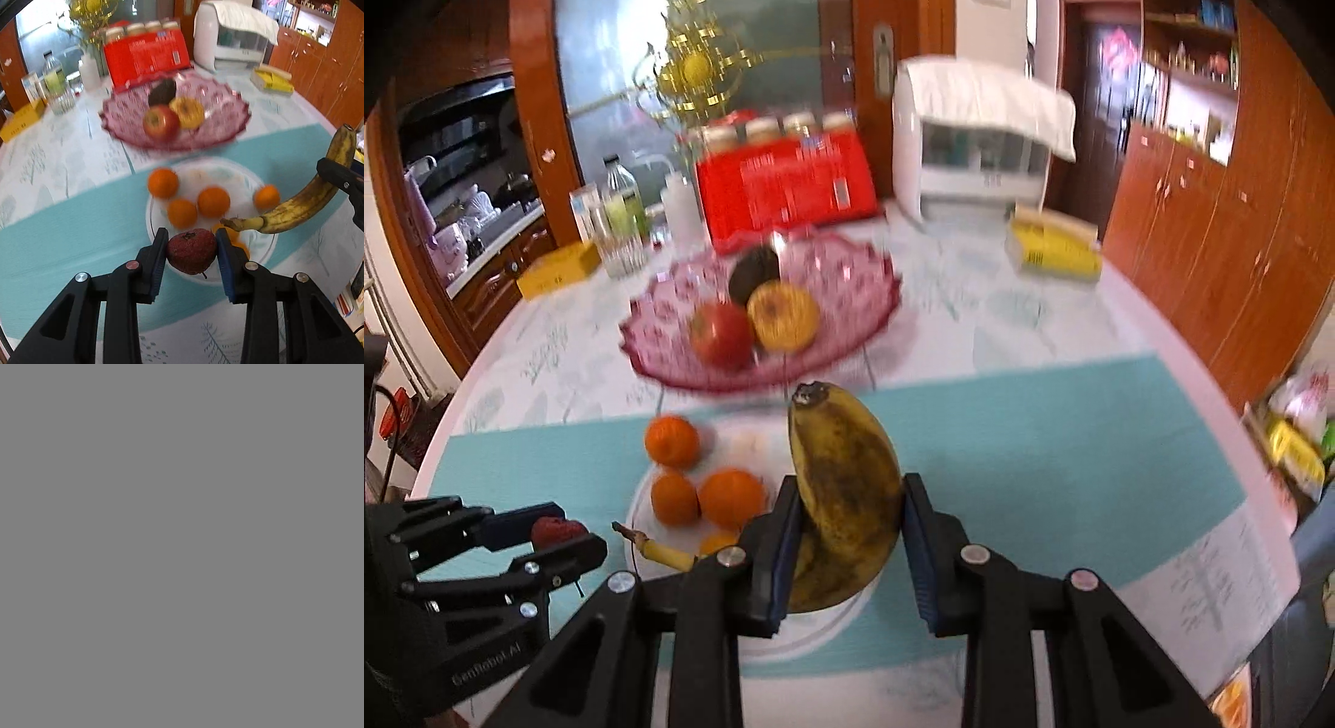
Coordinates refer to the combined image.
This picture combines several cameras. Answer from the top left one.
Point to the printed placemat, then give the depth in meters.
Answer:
[101, 223], 0.228 meters

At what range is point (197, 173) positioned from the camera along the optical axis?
0.922 ft

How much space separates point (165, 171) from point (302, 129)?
404mm

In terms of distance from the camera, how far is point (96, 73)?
1.420 ft

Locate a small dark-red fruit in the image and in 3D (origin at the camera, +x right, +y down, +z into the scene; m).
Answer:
(191, 255), at (0.006, 0.043, 0.094)

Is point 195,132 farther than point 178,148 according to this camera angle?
Yes

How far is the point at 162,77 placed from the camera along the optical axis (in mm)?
358

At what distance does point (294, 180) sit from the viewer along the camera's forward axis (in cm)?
28.1

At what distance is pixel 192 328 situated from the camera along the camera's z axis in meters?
0.155

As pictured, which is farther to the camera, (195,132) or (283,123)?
(283,123)

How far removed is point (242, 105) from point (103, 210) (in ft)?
1.000

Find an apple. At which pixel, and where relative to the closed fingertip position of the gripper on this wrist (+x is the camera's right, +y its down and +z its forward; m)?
[161, 123], offset (-0.039, -0.134, 0.135)

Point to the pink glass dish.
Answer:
[227, 112]

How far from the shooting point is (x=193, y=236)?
0.336 ft

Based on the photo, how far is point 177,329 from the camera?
0.154 m

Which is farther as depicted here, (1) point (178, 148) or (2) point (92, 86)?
(2) point (92, 86)

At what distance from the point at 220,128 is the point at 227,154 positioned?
5.2 cm

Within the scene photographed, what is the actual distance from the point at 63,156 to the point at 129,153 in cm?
15.3

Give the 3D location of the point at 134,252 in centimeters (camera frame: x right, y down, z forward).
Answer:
(-6.4, 9.3, 20.9)

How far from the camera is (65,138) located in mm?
330

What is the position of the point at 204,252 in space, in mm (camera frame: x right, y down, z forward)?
(13, 42, 96)
